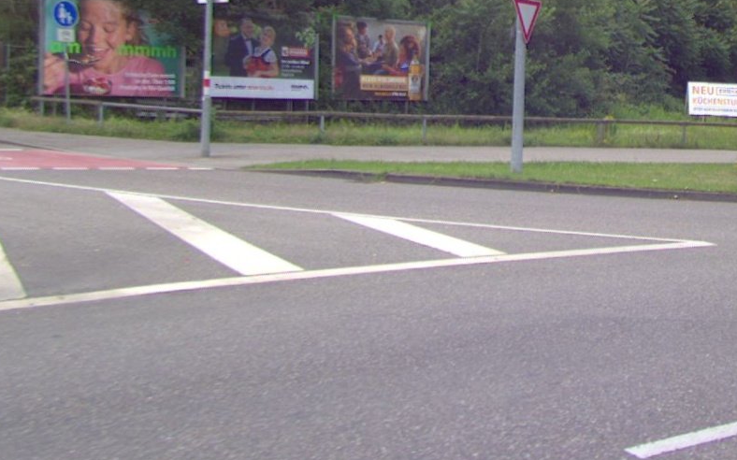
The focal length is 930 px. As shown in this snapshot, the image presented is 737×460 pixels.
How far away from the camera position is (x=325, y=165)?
1657 centimetres

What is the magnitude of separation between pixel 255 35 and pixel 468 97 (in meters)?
7.24

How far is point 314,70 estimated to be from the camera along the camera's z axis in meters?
30.1

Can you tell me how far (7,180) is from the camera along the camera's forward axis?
13.9 m

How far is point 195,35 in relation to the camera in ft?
88.9

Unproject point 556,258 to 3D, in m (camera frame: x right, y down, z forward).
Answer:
(1.70, 0.26, 8.33)

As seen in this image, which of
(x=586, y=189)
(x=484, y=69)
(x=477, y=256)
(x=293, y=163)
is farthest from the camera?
(x=484, y=69)

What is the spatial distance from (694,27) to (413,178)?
39.0 metres

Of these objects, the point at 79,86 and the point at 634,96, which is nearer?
the point at 79,86

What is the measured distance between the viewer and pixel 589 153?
2167 centimetres

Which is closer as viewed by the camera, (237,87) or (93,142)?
(93,142)

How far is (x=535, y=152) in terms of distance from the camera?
21.5 m

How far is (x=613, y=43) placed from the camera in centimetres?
4047

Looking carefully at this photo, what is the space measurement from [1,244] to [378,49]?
23.3 m

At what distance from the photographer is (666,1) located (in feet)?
162

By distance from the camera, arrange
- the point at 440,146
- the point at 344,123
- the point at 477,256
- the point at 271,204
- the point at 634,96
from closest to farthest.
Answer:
the point at 477,256
the point at 271,204
the point at 440,146
the point at 344,123
the point at 634,96

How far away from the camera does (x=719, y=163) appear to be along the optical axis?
63.6 ft

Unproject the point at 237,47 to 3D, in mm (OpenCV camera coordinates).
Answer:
(-3833, -5276, 28558)

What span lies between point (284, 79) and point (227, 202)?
58.8ft

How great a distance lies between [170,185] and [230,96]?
15162 mm

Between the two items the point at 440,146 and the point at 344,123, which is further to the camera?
the point at 344,123

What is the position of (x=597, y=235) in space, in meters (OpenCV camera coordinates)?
(2.45, 0.07, 9.80)

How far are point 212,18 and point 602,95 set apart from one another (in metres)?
16.9
